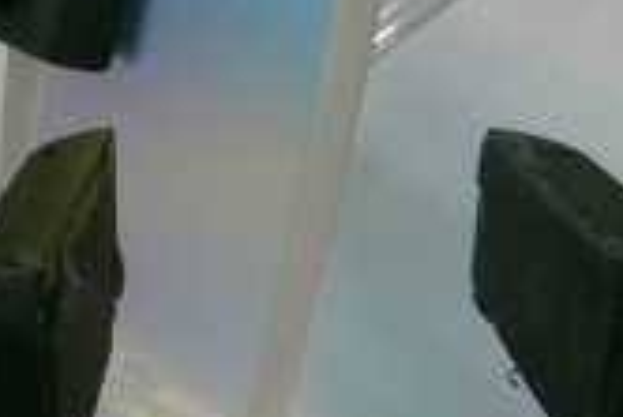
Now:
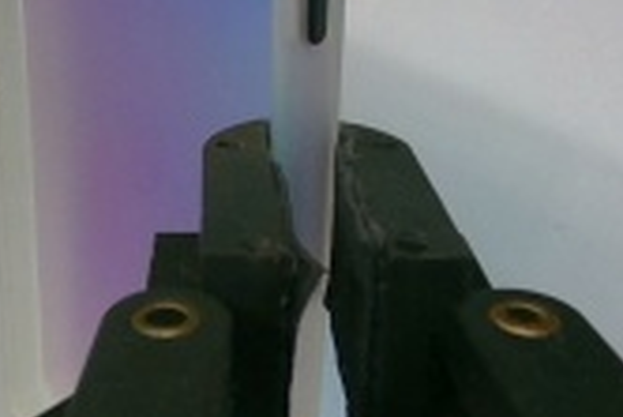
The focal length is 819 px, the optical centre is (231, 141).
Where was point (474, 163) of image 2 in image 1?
out of view
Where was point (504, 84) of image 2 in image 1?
out of view
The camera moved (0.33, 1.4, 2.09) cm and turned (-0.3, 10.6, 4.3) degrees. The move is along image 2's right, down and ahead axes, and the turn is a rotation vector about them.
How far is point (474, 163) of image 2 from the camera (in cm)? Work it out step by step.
Same point in image 1: out of view, so can't triangulate
Depth: about 23.3 cm
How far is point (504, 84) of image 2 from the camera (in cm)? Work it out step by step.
Same point in image 1: out of view, so can't triangulate
Depth: about 24.8 cm
